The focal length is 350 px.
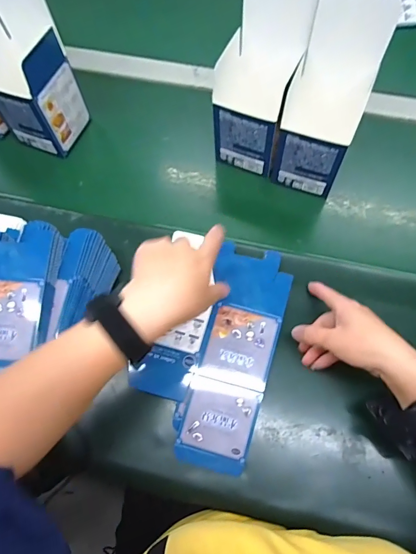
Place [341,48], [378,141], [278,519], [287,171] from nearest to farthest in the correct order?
[278,519], [341,48], [287,171], [378,141]

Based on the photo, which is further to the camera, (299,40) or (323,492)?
(299,40)

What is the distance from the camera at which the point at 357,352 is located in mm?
328

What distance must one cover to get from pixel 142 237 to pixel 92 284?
0.388 feet

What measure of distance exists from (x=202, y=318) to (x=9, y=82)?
0.395 meters

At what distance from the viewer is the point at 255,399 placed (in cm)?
38.0

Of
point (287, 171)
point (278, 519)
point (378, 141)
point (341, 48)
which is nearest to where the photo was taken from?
point (278, 519)

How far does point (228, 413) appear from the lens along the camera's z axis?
37.5 cm

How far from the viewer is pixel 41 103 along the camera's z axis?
1.582 ft

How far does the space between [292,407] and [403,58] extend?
1.793ft

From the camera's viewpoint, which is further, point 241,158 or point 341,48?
point 241,158

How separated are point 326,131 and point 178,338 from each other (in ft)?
0.938

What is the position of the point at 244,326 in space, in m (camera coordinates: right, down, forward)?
(0.044, 0.062, 0.410)

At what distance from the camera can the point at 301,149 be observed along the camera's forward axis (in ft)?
1.479

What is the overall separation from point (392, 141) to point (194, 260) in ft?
2.382

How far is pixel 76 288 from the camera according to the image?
40.7 centimetres

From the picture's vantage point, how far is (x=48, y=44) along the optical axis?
469mm

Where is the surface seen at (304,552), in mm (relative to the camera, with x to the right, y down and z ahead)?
(68, 194, 216)

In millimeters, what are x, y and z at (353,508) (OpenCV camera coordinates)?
(155, 247, 335)

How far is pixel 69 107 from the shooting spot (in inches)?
20.63

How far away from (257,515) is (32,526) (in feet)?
0.771

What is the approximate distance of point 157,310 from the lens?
28.6 cm
